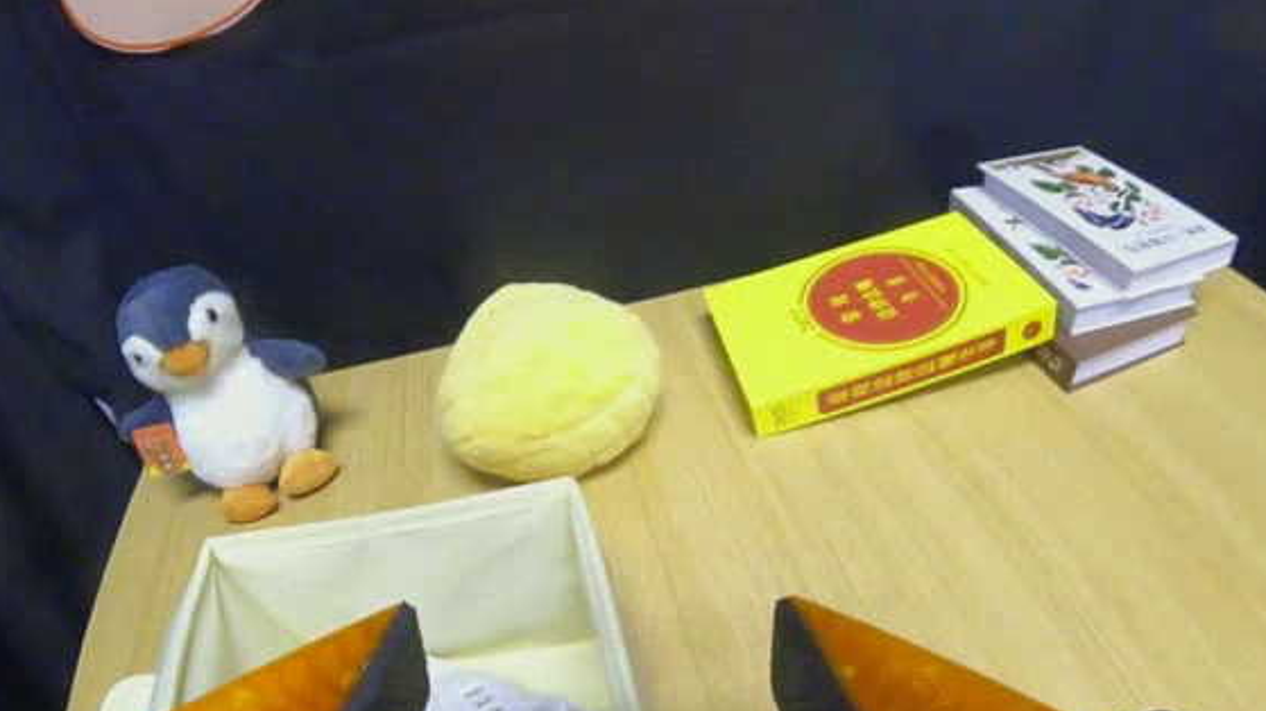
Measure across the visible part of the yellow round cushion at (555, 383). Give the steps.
Actual size ≈ 15.8 cm
Edges: (438, 383), (662, 383)
Apparent size = 662 − 438 = 224 px
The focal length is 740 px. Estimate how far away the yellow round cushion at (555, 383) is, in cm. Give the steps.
Distance = focal length × actual size / apparent size = 740 × 15.8 / 224 = 52.2 cm
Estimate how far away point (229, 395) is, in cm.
51.6
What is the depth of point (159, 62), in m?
0.62
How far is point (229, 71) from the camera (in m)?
0.64
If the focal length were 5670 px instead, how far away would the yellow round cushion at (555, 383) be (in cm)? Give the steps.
Distance = focal length × actual size / apparent size = 5670 × 15.8 / 224 = 399.9 cm
